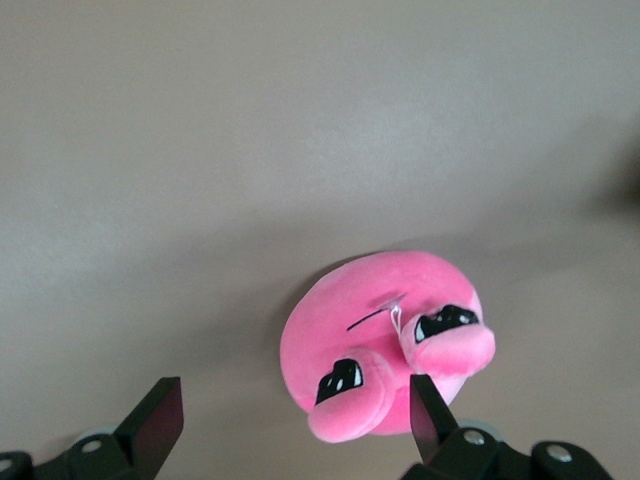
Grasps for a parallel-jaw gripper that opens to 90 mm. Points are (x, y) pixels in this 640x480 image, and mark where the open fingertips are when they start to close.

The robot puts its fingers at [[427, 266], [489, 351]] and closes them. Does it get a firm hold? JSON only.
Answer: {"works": false, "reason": "off_balance"}

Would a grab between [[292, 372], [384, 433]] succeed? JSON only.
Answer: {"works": true}

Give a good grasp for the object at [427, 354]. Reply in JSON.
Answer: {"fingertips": [[294, 405], [409, 387]]}

